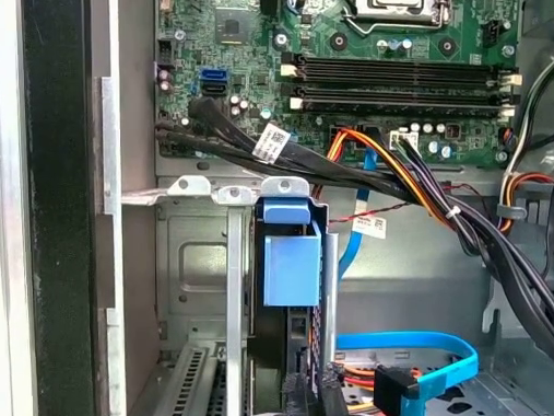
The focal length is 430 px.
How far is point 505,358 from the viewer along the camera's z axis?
11.96 inches

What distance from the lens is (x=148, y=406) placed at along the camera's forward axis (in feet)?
0.744

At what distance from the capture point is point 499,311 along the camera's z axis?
0.877ft

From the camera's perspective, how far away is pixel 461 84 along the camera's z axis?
0.289 m

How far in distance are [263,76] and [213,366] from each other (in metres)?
0.190

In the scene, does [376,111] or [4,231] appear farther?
[376,111]

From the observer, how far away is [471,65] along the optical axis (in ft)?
0.956

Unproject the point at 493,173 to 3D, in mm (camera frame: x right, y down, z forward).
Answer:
(157, -25, 311)

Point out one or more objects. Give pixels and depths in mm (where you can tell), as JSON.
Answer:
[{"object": "blue cable", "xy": [420, 339]}, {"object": "disk", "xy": [293, 260], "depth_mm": 159}, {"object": "motherboard", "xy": [375, 42], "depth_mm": 292}, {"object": "cage", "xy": [192, 270], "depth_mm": 313}]

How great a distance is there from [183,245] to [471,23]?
0.826 ft

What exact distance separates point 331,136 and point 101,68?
0.161 m

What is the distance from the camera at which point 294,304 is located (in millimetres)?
160

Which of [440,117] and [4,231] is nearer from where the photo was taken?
[4,231]

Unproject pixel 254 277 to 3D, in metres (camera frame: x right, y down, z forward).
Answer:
(-0.009, 0.026, 0.163)

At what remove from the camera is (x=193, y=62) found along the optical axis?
287mm

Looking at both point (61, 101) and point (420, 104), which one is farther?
point (420, 104)

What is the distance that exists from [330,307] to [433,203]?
0.361 feet

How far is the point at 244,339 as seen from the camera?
0.551ft
